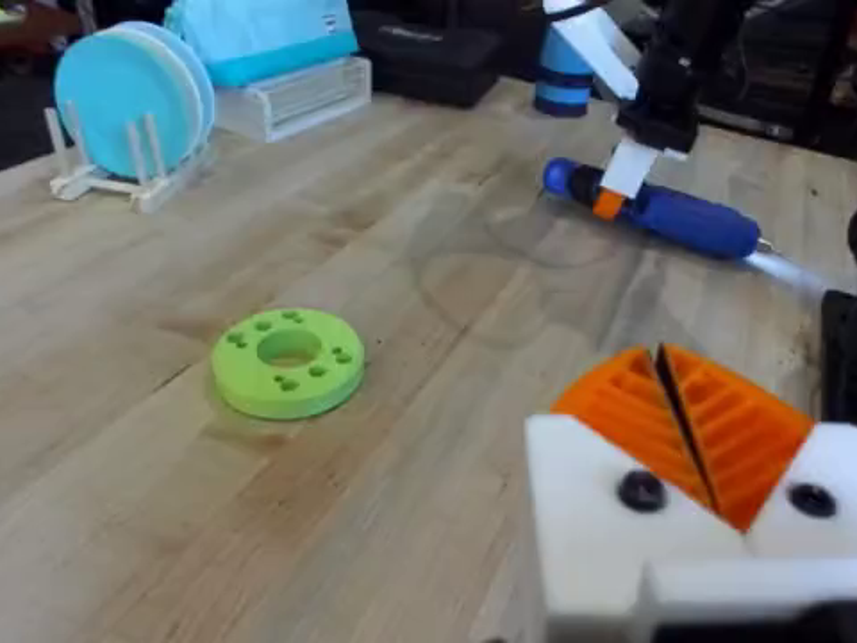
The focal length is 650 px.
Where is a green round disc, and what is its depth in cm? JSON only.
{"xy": [286, 359], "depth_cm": 41.0}
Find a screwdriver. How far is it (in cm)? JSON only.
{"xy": [691, 222], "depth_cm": 58.1}
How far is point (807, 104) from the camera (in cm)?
151.7
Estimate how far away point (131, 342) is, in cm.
41.6
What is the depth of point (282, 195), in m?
0.597
